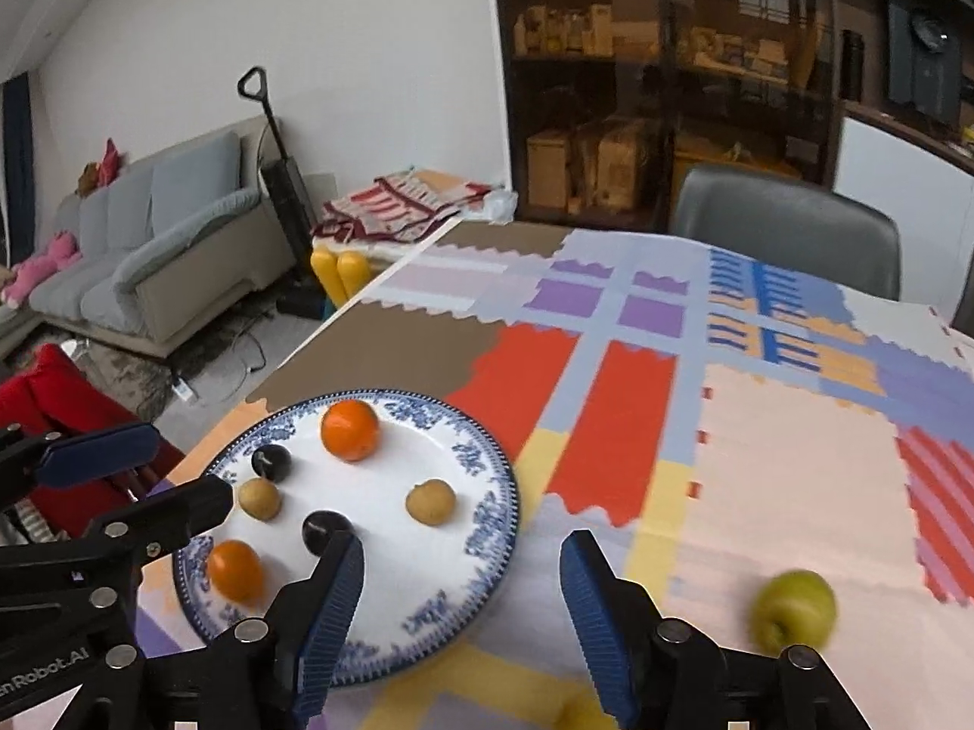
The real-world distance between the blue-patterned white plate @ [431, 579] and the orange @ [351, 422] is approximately 0.11 m.
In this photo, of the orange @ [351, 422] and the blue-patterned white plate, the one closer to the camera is the blue-patterned white plate.
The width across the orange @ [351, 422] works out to 0.04 m.
